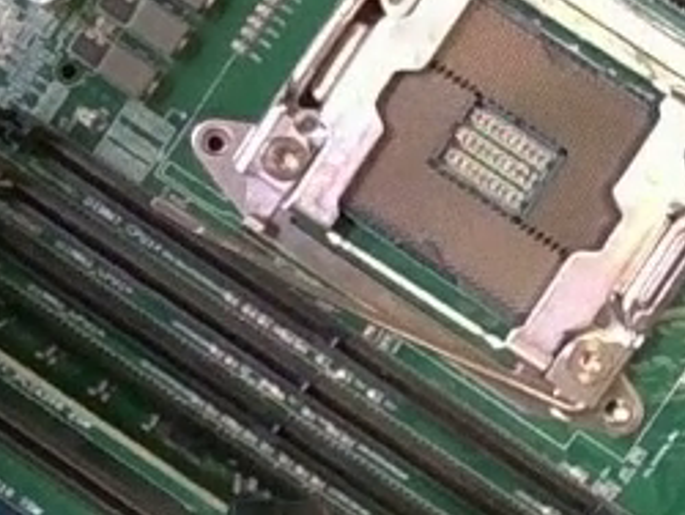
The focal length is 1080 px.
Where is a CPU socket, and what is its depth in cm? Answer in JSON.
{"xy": [505, 162], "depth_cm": 21.1}
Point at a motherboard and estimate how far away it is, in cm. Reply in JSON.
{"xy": [576, 198], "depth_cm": 20.9}
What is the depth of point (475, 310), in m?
0.211
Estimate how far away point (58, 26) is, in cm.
21.7
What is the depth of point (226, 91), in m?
0.215
